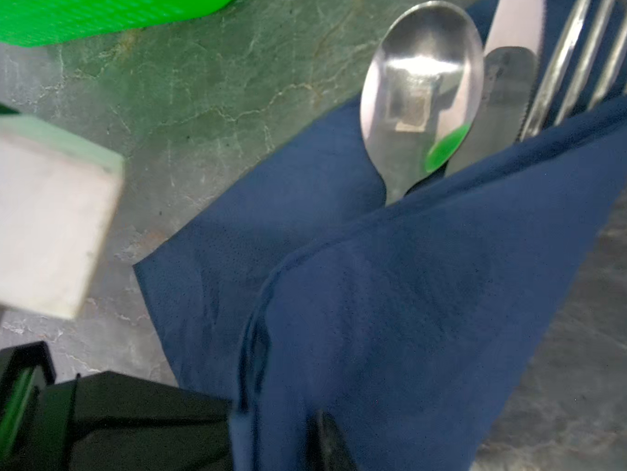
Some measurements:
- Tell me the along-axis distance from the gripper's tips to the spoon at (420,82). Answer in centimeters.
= 4.1
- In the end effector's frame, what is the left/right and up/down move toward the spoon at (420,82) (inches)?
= 1.6 to the right, then 3.5 up
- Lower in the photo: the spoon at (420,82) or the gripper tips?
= the gripper tips
